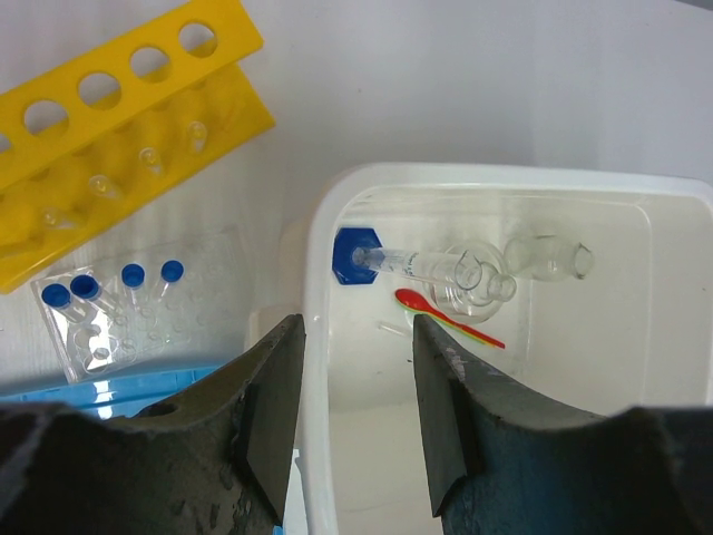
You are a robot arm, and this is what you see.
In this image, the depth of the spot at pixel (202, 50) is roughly 28.3 centimetres.
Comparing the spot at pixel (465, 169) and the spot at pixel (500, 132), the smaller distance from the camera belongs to the spot at pixel (465, 169).
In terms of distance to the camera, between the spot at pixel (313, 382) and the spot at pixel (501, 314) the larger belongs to the spot at pixel (501, 314).
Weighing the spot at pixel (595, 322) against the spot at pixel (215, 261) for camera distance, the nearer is the spot at pixel (215, 261).
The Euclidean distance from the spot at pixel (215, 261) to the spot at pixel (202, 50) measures 15.7 centimetres.
